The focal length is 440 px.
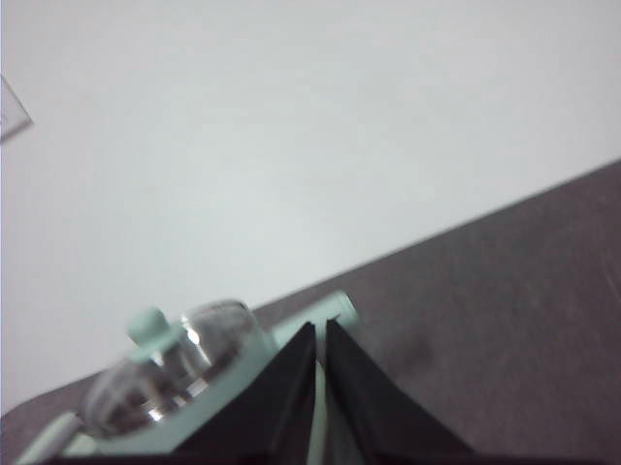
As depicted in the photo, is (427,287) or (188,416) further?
(427,287)

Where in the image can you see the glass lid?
[165,374]

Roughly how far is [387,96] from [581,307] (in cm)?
42.6

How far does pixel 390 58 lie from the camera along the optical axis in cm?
68.3

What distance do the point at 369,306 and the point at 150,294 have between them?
464 mm

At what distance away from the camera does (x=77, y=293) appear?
0.873 m

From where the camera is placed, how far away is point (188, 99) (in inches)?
29.04

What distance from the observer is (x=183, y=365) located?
1.202ft

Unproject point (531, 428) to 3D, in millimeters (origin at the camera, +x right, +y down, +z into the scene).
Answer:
(158, 147, 326)

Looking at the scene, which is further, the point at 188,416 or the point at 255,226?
the point at 255,226

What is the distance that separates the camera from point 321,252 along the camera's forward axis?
0.790 meters

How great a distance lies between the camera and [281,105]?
0.724 m

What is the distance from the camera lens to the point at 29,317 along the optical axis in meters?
0.903

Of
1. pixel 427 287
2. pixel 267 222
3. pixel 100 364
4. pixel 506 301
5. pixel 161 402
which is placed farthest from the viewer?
pixel 100 364

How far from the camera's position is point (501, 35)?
25.71 inches

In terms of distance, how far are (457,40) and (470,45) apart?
0.020 metres

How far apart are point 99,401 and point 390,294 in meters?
0.389

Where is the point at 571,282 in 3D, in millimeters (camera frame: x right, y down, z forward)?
(267, 54, 463)
